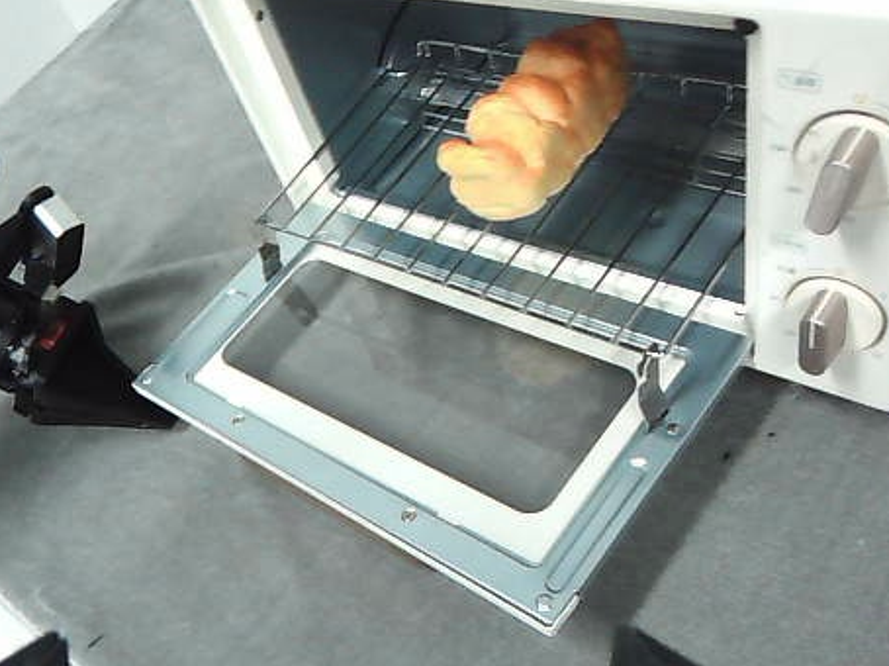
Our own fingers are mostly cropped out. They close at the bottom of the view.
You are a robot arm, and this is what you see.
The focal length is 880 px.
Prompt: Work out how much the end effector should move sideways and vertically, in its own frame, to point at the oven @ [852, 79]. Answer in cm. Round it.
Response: Right: 15 centimeters / up: 8 centimeters.

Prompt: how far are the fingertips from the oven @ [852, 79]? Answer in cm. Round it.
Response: 25 centimeters.

